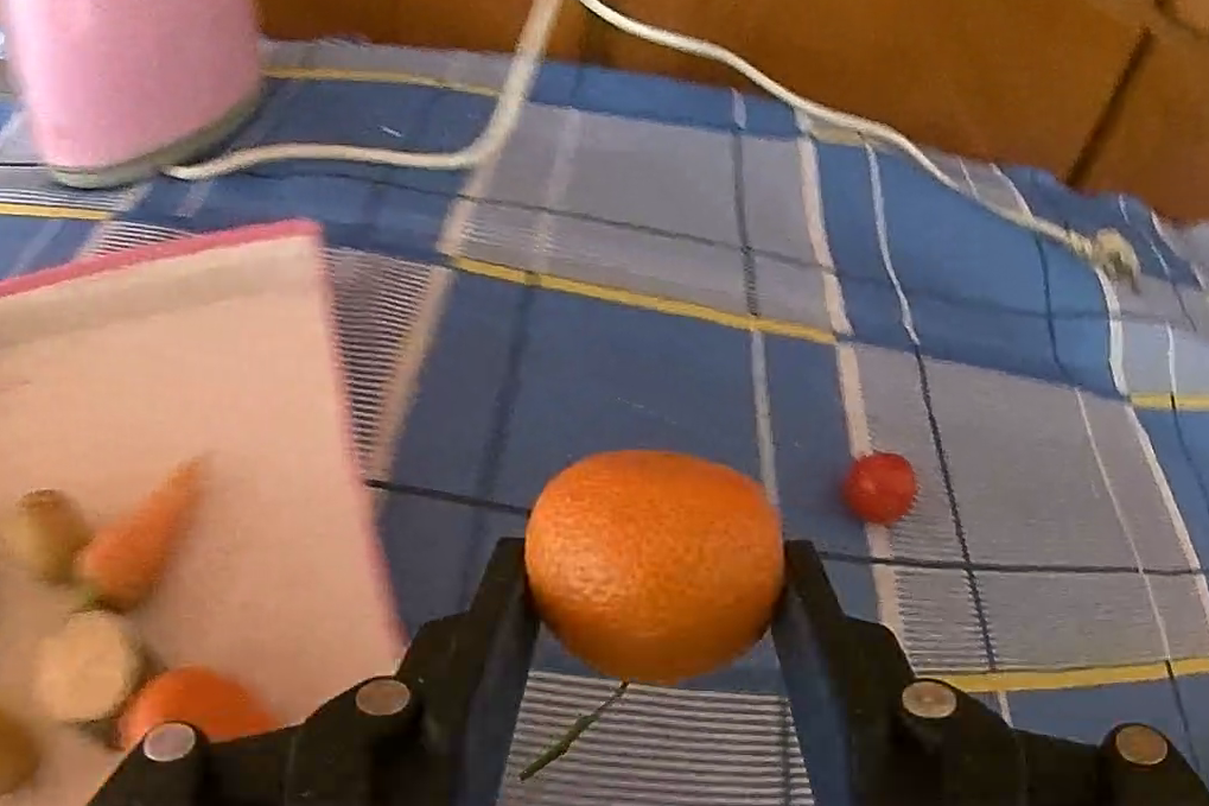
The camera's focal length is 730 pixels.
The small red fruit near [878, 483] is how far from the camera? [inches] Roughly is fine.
about 9 inches

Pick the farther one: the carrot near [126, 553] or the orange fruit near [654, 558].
the carrot

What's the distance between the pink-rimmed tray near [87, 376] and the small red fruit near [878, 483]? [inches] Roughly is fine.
about 11 inches

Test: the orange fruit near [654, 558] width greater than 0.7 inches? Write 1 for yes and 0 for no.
1

